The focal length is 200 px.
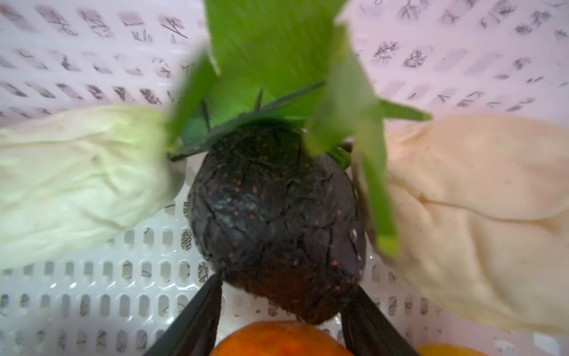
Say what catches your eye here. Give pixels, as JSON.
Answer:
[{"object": "black fruit", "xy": [274, 215]}]

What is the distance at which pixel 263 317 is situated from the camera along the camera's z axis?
0.11 m

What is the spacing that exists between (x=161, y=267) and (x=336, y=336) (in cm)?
10.4

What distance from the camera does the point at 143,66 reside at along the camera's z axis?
7.8 cm

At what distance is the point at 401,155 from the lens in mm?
73

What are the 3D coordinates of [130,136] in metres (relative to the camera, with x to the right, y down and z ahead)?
(-0.052, -0.012, 0.069)

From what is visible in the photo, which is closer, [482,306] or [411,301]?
[482,306]

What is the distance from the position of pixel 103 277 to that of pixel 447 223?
158 millimetres

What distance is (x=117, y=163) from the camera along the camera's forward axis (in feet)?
0.21

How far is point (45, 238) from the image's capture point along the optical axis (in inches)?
2.53

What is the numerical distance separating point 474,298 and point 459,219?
0.02 metres

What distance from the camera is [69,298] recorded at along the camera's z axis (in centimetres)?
10.6

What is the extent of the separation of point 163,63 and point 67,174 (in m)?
0.05

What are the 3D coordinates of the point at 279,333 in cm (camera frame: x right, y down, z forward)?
(-0.1, 5.9, 7.9)

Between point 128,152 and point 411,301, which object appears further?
point 411,301

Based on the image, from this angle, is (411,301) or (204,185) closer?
(204,185)

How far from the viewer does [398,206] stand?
0.07 m

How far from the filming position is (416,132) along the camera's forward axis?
75 millimetres
